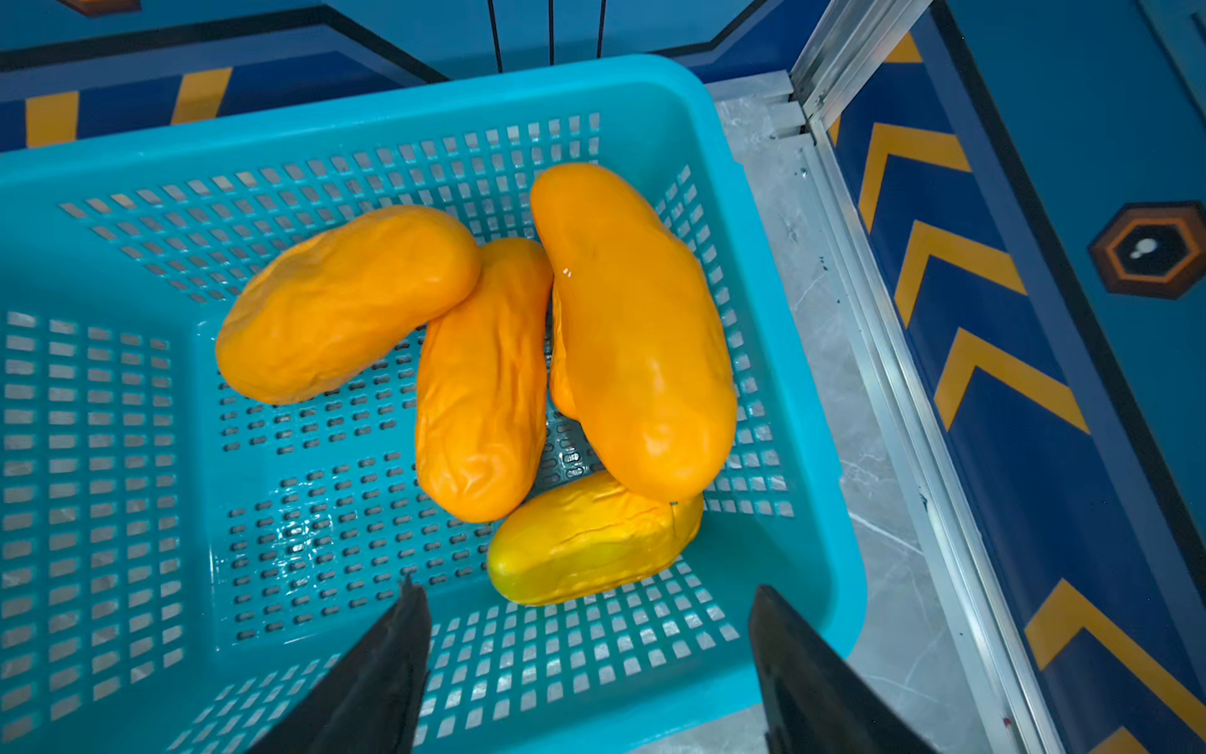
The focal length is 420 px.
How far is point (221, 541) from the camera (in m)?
0.240
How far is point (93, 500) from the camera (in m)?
0.198
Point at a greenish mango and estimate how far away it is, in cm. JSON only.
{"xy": [593, 543], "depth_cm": 20.7}
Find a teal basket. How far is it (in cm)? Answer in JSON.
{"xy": [119, 366], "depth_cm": 22.0}
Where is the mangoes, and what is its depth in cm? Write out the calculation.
Location: (483, 379)
Opposite edges: (477, 522), (488, 243)
Size in the image = sqrt((488 - 477)^2 + (522 - 243)^2) = 279 px
Actual size ≈ 14.2 cm
Distance = focal length * actual size / size in the image = 420 * 14.2 / 279 = 21.4 cm
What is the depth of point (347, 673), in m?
0.070
